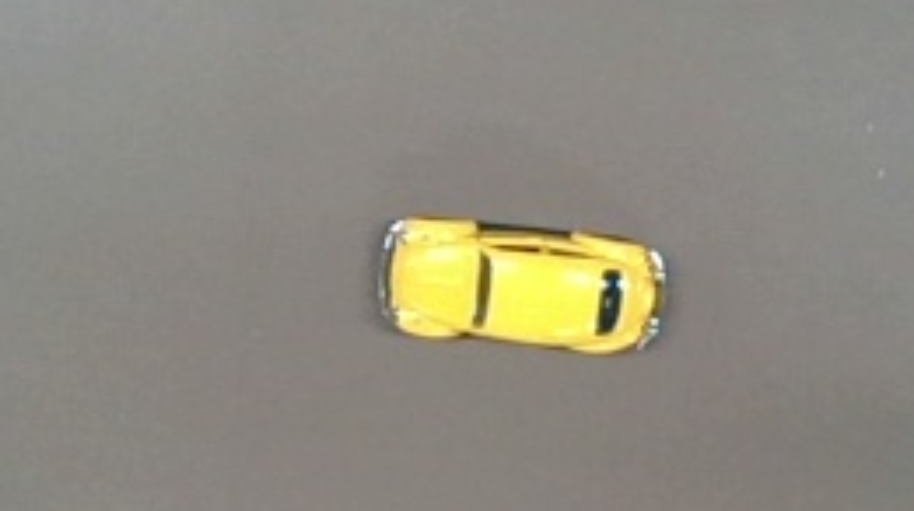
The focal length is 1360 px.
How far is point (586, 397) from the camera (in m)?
0.567
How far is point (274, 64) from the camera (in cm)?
54.3
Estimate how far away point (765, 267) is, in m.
0.553
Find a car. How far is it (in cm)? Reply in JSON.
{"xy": [516, 278], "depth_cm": 52.2}
